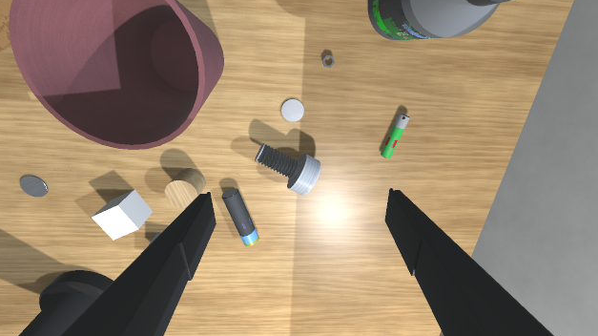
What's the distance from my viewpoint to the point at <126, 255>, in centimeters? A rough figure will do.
roughly 32 cm

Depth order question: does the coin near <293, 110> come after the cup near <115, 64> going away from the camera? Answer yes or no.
yes

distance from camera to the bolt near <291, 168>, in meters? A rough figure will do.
roughly 0.25 m

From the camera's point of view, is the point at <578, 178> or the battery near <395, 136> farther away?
the point at <578, 178>

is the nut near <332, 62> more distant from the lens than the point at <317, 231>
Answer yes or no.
no

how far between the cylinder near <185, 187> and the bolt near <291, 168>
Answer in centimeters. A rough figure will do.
roughly 10 cm

